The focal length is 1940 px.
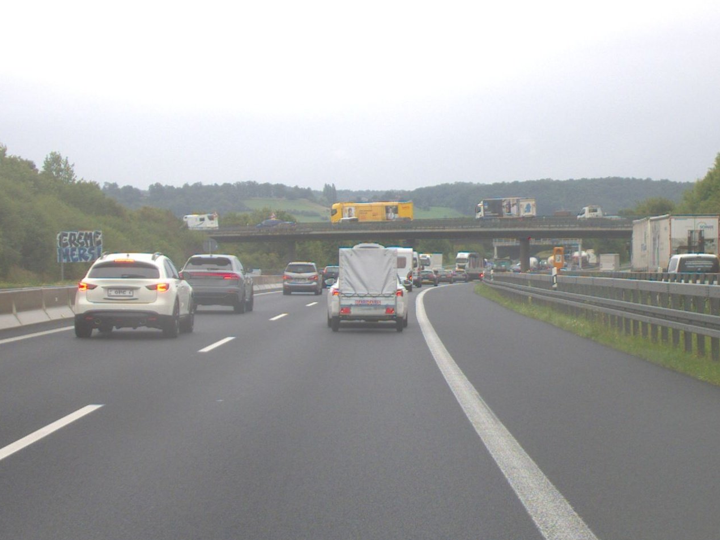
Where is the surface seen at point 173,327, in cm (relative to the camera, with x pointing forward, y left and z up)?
(3746, 360, -109)

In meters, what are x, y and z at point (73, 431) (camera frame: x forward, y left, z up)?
(17.38, 2.55, -1.43)

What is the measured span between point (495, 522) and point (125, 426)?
24.0ft

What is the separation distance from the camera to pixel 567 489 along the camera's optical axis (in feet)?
42.8

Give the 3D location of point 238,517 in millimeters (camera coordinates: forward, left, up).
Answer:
(11595, 727, -1464)

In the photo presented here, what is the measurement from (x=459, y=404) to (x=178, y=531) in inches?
393

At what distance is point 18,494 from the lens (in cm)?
1266

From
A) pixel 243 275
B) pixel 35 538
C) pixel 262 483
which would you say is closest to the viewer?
pixel 35 538

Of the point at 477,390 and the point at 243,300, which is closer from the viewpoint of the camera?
the point at 477,390

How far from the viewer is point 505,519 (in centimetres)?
1145

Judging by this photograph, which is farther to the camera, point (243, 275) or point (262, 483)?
point (243, 275)

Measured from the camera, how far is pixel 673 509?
1194cm

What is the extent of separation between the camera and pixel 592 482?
1346 cm

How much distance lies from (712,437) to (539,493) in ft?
14.6

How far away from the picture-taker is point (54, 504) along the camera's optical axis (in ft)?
39.8

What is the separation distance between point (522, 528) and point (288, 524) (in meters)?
1.34

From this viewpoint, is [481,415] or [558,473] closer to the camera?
[558,473]

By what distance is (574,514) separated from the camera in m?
11.8

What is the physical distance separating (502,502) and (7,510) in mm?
3078

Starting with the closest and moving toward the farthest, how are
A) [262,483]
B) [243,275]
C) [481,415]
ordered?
[262,483]
[481,415]
[243,275]

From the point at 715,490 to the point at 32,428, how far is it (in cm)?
713

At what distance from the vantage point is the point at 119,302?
36.3 metres

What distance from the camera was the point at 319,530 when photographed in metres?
11.1
